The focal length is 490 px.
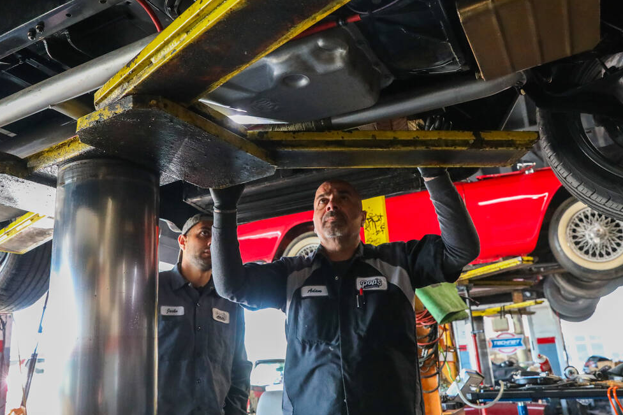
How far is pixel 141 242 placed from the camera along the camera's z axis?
1.03m

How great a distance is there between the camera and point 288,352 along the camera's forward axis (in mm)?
1503

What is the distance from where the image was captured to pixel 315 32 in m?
1.10

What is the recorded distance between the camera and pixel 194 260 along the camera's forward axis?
2.07 m

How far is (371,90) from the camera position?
1286 millimetres

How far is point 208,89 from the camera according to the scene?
2.71ft

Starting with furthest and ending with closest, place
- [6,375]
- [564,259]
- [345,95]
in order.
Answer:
1. [6,375]
2. [564,259]
3. [345,95]

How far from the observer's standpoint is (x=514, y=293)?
579 centimetres

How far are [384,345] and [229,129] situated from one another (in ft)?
2.65

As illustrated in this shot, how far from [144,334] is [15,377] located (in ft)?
23.5

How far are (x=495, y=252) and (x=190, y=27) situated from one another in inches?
133

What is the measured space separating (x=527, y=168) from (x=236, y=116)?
3081 millimetres

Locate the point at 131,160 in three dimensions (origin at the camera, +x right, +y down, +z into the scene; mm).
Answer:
(-384, -99, 1030)

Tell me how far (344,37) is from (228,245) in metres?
0.68

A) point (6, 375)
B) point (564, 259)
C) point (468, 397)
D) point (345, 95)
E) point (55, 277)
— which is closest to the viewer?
point (55, 277)

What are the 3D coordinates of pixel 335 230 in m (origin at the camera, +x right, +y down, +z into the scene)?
(0.08, 0.07, 1.59)

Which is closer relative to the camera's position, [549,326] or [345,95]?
[345,95]

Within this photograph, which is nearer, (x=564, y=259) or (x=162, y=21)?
(x=162, y=21)

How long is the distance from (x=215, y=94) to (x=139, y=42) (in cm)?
22

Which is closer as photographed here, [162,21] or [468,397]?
[162,21]

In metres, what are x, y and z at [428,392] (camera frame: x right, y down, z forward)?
(0.77, 1.22, 3.26)

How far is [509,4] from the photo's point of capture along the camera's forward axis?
0.98m

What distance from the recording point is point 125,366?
3.09 feet
